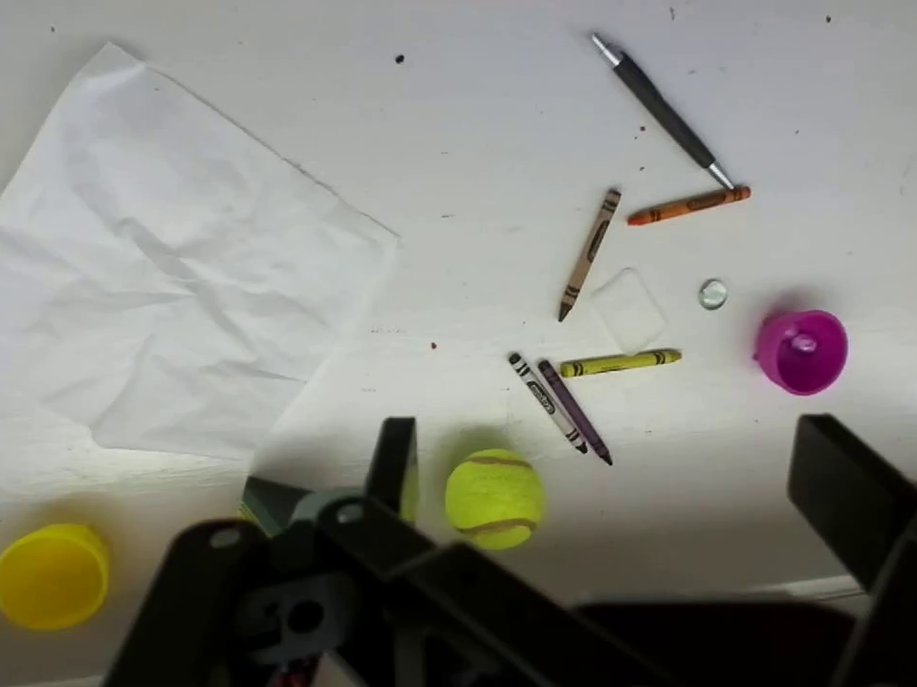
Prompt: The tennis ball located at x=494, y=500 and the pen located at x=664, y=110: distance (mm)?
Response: 270

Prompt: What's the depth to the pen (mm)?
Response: 451

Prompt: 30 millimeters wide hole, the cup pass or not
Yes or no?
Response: No.

